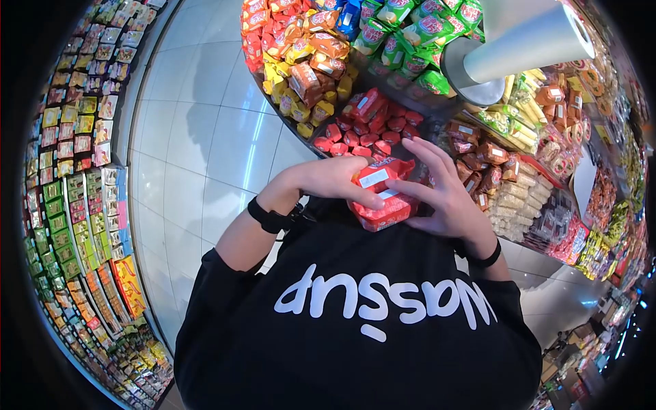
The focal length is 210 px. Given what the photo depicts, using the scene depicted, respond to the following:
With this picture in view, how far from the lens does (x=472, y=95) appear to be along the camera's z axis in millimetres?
353

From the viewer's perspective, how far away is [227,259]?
28.5cm

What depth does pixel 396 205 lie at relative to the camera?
27.6 cm

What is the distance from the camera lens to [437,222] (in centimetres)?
28.4

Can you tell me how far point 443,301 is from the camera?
7.40 inches

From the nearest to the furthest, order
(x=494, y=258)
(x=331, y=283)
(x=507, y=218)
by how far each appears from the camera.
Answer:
(x=331, y=283) → (x=494, y=258) → (x=507, y=218)

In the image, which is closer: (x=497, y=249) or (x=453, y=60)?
(x=497, y=249)

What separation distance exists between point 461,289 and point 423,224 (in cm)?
11.7

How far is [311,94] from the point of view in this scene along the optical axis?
47.7cm

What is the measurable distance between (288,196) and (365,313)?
0.609 feet

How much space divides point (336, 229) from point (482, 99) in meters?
0.429

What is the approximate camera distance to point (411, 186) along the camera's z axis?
0.869ft

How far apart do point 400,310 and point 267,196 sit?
0.739 feet

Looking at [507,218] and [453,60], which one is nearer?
[453,60]

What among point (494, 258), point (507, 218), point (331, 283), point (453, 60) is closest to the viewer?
point (331, 283)

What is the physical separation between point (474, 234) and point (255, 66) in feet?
2.580

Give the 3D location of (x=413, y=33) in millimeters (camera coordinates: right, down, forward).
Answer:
(137, -325, 285)

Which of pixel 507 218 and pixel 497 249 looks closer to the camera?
pixel 497 249

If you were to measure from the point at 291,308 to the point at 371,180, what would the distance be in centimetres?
19.7

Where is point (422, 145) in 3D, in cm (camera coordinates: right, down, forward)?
(10.6, -7.7, 25.5)

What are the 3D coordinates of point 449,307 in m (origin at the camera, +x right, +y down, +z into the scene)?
(0.115, 0.111, 0.182)

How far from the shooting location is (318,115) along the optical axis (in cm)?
56.6

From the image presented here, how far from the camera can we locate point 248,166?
4169mm
